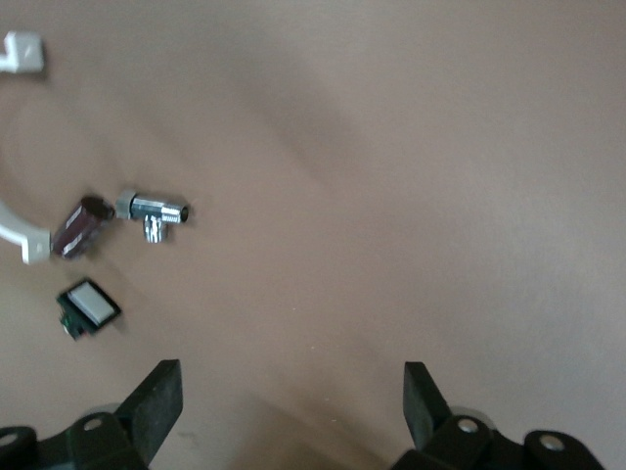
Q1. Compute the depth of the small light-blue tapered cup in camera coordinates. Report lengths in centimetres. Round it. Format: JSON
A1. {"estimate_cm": null}

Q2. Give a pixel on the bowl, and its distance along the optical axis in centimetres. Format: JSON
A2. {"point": null, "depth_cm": null}

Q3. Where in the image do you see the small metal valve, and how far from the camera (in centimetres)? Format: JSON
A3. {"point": [157, 211], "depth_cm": 32}

